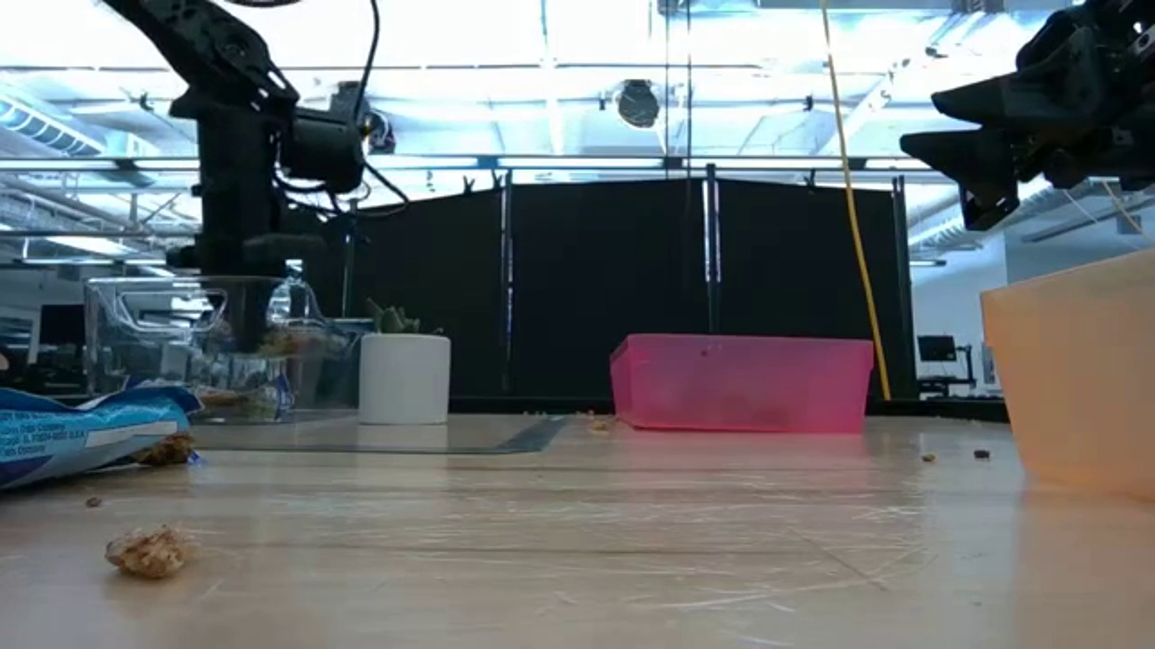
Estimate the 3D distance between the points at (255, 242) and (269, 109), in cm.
16.0
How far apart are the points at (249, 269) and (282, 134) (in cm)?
13.4
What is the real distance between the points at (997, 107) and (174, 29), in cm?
58.9
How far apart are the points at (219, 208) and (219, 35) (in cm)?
14.0
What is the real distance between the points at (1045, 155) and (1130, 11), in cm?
8.6
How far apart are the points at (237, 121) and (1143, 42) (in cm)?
60.6
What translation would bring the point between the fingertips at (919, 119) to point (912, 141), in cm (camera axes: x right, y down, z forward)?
0.5, 0.9, 1.6
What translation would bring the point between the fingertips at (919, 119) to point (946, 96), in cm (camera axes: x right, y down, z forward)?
0.3, -0.6, -2.3
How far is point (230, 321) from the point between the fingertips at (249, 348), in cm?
2.9
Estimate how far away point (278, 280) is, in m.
0.520
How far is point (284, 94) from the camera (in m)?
0.508
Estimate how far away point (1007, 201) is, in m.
0.423
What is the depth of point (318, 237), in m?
0.478
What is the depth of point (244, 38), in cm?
49.3
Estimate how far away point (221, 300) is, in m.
0.511
